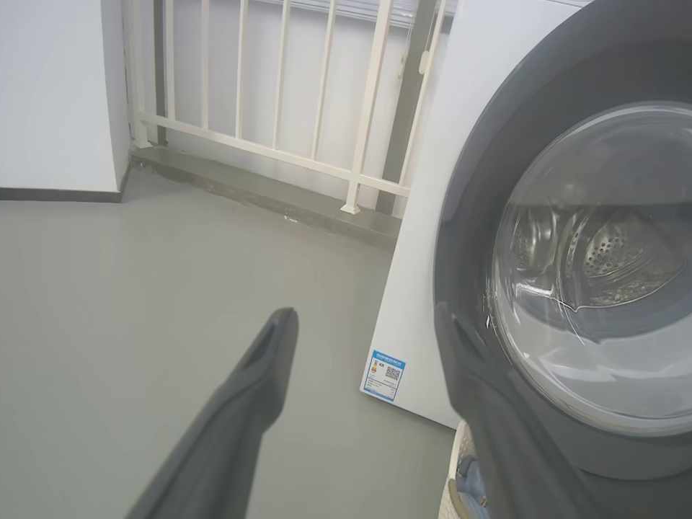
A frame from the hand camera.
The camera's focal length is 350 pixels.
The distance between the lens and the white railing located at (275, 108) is 133 centimetres.
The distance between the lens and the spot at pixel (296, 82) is 128 centimetres.
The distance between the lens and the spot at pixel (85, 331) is 76 centimetres.
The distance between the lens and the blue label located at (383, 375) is 66 centimetres.
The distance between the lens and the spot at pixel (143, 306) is 86 centimetres.
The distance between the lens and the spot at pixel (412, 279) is 56 centimetres.
